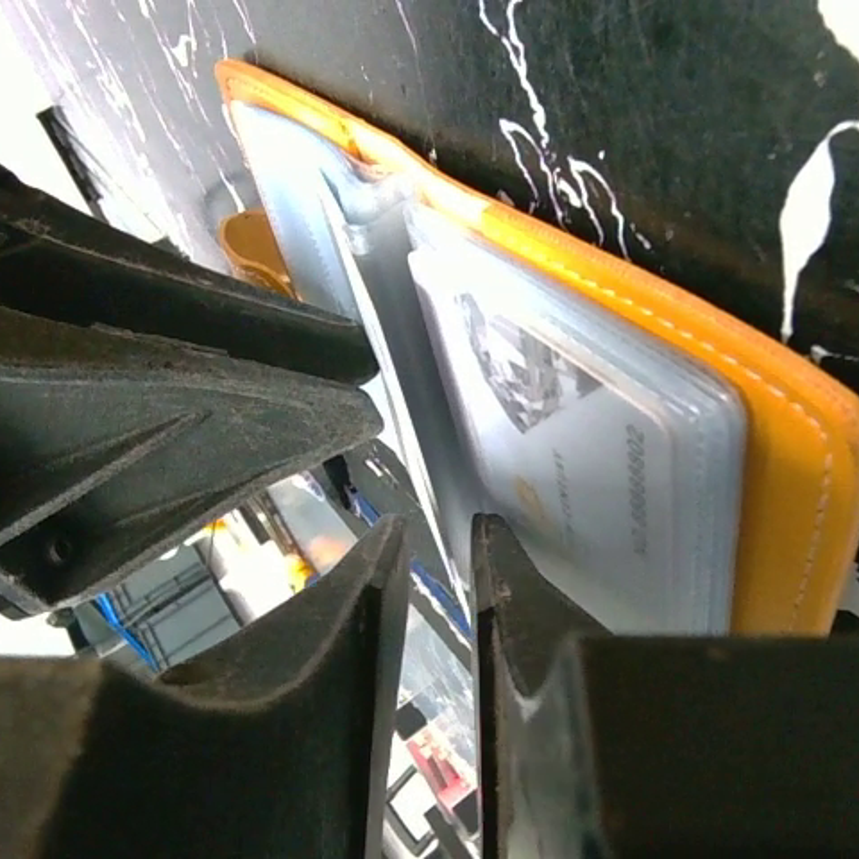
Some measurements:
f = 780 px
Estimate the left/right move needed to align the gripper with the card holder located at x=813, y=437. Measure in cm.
3.9cm right

